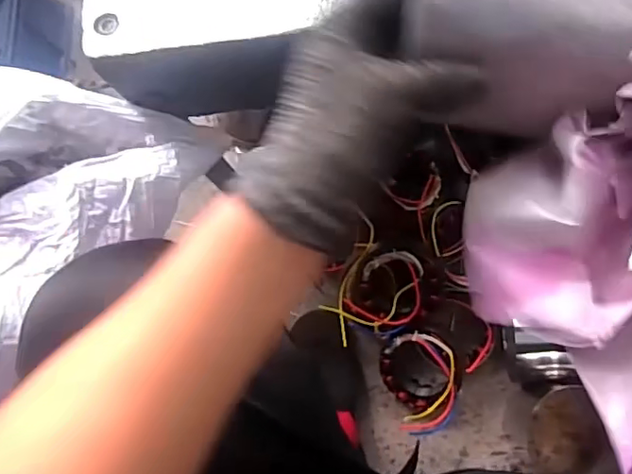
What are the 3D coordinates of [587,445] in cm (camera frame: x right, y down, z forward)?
(37.2, 28.1, 73.7)

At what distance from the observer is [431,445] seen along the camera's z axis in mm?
788

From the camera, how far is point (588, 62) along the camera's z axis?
282 millimetres

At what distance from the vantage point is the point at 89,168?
1.835 ft

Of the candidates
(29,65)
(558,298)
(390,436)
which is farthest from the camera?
(29,65)

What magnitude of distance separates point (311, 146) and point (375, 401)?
609mm

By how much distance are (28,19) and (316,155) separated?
807 mm

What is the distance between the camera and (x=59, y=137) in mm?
605

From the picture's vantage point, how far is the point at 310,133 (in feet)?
0.880

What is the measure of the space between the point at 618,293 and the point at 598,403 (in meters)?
0.061

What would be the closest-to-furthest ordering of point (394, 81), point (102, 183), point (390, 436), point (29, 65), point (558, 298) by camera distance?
point (394, 81), point (558, 298), point (102, 183), point (390, 436), point (29, 65)

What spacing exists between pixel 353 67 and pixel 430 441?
65.9 centimetres

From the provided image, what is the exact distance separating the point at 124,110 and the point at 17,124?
3.88 inches

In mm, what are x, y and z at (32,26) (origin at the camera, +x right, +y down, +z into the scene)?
(-421, -326, 891)

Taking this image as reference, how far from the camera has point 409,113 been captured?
26.4 cm

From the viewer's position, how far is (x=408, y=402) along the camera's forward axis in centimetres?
76.9

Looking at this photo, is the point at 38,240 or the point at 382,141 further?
the point at 38,240

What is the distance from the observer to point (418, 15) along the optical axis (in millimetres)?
269

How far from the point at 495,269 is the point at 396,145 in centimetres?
10.1

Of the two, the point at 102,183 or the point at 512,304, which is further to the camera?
the point at 102,183

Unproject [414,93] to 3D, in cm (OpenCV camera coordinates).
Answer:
(4.9, -7.1, 26.2)

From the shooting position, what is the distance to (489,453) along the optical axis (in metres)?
0.765

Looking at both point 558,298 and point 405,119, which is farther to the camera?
point 558,298
